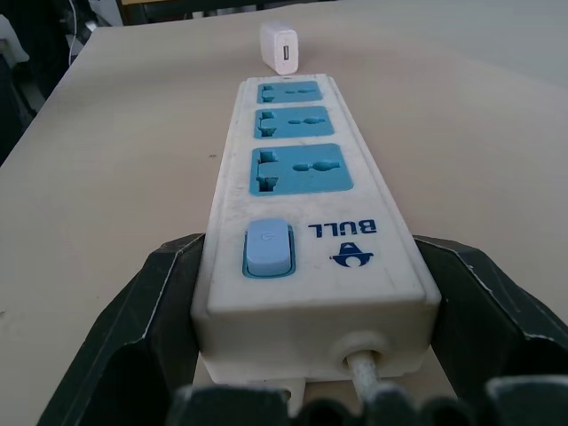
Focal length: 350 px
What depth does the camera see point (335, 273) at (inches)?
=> About 3.1 in.
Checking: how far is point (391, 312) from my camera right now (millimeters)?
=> About 73 mm.
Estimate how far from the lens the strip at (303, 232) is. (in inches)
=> About 3.6 in.
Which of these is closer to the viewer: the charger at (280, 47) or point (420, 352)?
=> Point (420, 352).
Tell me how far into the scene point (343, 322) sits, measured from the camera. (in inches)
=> About 2.9 in.
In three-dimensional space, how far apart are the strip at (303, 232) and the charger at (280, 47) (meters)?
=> About 0.253 m.
